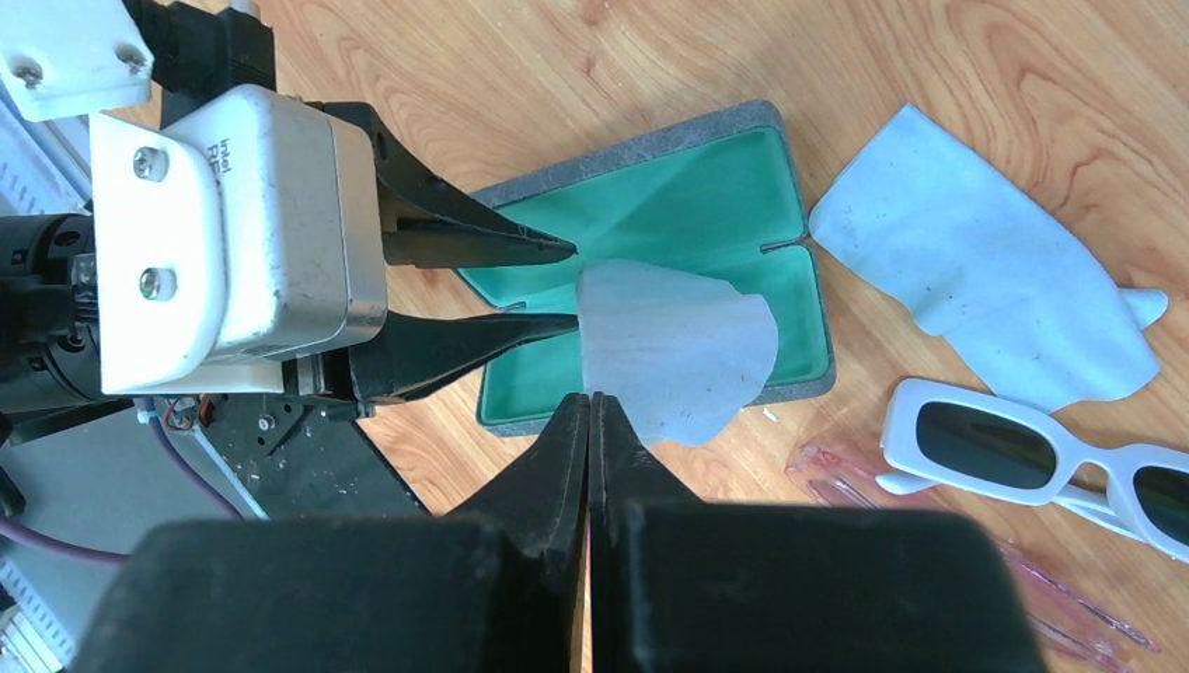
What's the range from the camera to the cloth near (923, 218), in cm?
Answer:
24.1
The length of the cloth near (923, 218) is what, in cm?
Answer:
13.7
